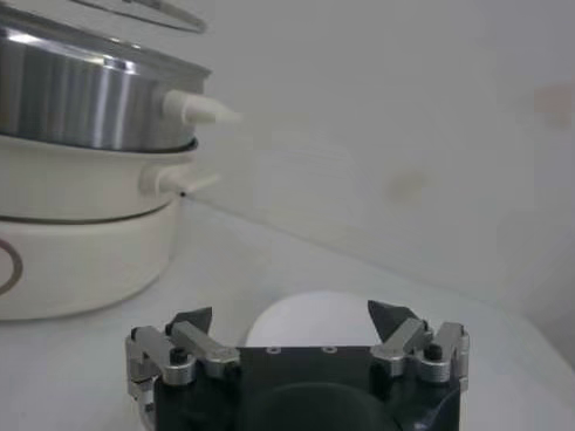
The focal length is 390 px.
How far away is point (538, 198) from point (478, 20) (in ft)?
0.917

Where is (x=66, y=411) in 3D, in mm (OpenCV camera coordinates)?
(-142, 126, 238)

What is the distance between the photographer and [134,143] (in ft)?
0.943

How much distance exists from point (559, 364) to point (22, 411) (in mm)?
610

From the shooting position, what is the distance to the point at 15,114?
23.1 centimetres

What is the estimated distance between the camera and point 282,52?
2.030ft

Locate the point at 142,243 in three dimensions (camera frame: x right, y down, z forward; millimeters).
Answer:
(-131, 25, 342)

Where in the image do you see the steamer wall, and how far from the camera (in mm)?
(39, 87), 232 mm

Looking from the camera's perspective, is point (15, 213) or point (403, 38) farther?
point (403, 38)

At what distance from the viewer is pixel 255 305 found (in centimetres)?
42.6

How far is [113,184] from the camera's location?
0.287 meters

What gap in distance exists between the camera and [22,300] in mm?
279

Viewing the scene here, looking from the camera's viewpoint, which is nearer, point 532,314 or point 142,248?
point 142,248

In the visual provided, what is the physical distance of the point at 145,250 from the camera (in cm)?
35.2

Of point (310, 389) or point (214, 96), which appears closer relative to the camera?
point (310, 389)

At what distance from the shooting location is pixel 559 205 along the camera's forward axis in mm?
600

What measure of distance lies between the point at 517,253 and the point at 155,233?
56.4 centimetres

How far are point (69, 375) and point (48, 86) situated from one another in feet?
0.643
